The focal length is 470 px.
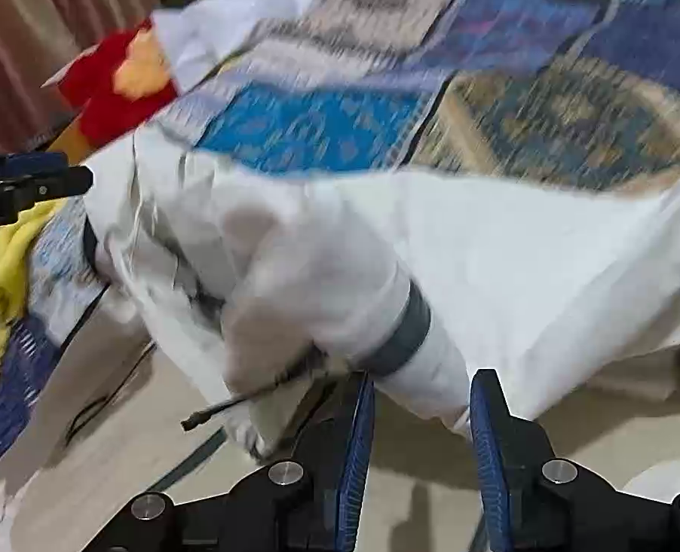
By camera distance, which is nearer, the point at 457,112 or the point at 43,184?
the point at 43,184

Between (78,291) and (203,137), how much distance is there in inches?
8.76

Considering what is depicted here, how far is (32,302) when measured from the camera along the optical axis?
0.431 m

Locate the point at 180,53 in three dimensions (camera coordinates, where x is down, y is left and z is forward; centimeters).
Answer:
(-35.2, 27.3, 66.3)

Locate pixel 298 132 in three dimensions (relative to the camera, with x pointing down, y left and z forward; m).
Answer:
(-0.146, 0.045, 0.461)

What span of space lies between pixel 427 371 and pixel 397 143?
28.6cm

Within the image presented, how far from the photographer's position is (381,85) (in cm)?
43.3

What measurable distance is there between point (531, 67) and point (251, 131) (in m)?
0.301

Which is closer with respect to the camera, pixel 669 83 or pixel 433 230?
pixel 433 230

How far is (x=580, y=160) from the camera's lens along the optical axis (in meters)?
0.294

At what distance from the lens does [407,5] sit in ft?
1.870

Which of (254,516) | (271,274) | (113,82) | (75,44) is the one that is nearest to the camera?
(254,516)

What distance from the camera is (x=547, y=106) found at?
0.325 m

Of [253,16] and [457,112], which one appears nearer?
[457,112]

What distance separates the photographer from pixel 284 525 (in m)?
0.070

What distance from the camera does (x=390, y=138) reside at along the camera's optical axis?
396 mm

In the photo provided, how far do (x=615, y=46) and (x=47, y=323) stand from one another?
2.162 feet

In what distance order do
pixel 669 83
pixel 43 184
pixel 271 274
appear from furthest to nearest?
pixel 669 83, pixel 43 184, pixel 271 274

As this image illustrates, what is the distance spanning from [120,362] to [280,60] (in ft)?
1.398

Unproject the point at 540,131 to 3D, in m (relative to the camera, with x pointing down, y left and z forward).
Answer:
(-0.111, -0.150, 0.316)

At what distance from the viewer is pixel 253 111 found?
1.672 feet

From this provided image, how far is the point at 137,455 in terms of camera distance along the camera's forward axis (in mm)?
254

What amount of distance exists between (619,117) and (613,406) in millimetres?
234
